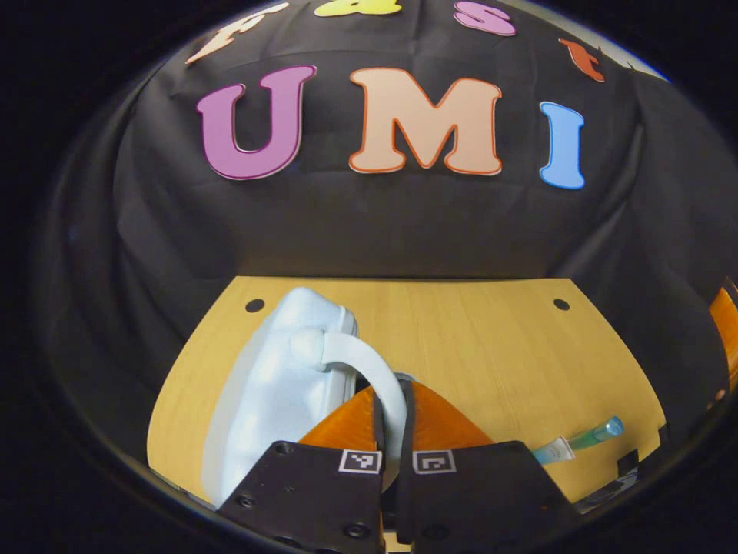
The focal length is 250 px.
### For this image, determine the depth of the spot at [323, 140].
16.8 inches

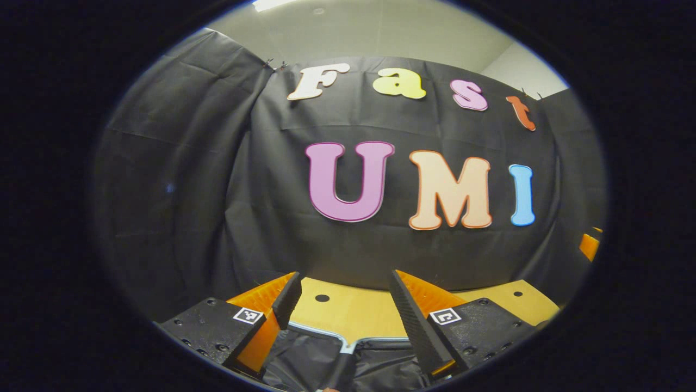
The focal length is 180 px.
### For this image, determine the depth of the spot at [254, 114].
26.0 inches

